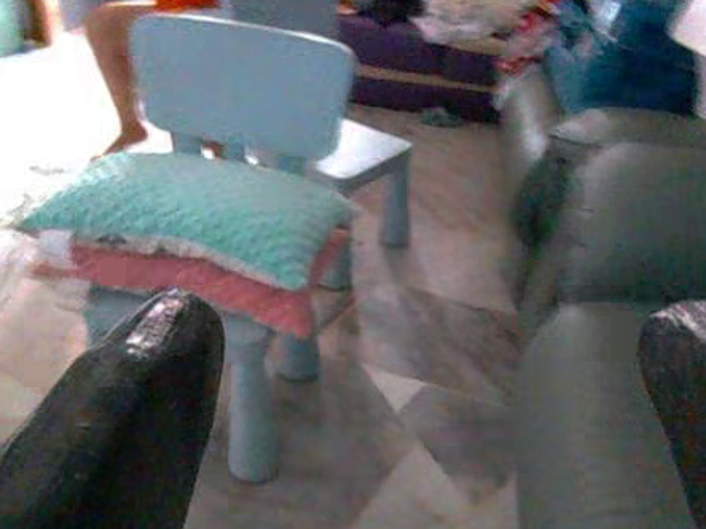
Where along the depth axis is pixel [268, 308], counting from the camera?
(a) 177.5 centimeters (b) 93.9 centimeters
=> b
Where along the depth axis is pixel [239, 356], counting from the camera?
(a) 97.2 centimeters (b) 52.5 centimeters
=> a
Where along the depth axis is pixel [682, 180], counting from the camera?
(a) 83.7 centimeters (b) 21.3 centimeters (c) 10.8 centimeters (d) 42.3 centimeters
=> a
